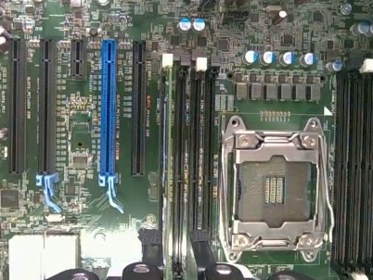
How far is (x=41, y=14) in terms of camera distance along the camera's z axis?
0.781ft

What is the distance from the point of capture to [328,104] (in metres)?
0.27

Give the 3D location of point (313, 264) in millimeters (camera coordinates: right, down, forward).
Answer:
(90, 90, 271)

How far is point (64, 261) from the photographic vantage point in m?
0.24

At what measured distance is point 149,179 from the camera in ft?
0.83

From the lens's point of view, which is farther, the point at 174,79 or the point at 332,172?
the point at 332,172

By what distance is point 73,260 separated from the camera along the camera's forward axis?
9.54 inches

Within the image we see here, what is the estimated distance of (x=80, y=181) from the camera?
0.813 feet

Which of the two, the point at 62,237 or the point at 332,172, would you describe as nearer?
the point at 62,237

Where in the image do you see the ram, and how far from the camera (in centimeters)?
(168, 151), 25.1 centimeters

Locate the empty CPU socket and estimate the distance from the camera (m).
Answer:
[274,189], 0.262 m

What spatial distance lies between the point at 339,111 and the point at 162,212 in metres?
0.14

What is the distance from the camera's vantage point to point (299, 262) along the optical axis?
0.27 metres

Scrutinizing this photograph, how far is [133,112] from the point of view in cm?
24.7

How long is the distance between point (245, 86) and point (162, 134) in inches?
2.59

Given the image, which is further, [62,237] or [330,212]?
[330,212]

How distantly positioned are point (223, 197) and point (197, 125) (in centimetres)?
5.4

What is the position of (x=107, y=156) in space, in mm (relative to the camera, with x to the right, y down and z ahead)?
(-53, 11, 244)

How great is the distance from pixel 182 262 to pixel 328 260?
0.11 m
